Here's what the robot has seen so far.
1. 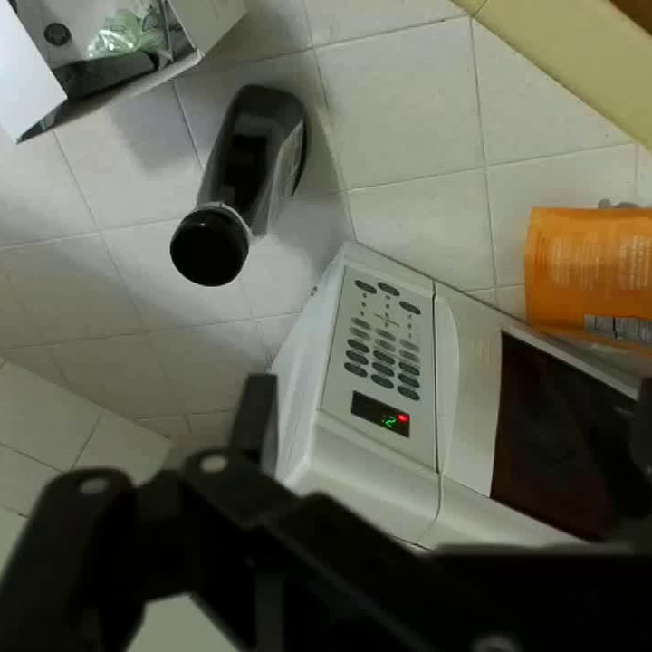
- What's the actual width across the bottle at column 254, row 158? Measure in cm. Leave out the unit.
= 5.0
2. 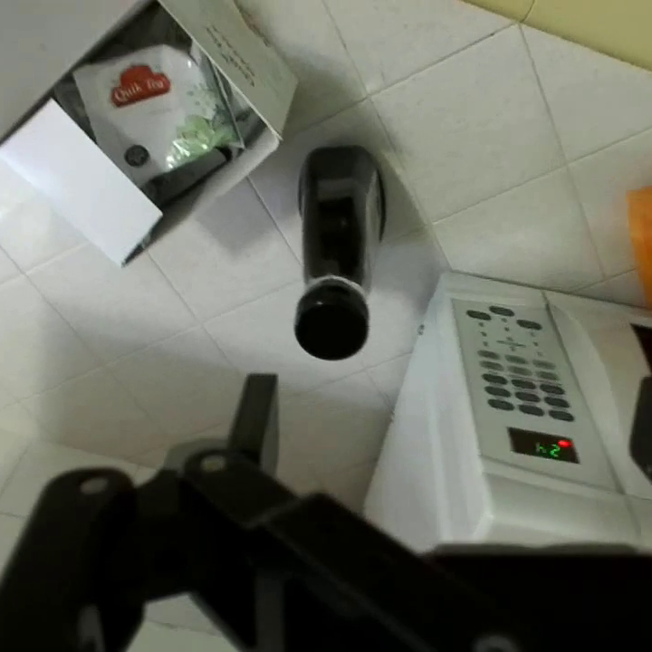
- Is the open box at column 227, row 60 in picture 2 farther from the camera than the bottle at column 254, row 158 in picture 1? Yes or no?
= no
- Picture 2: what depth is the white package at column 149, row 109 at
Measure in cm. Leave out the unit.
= 38.8
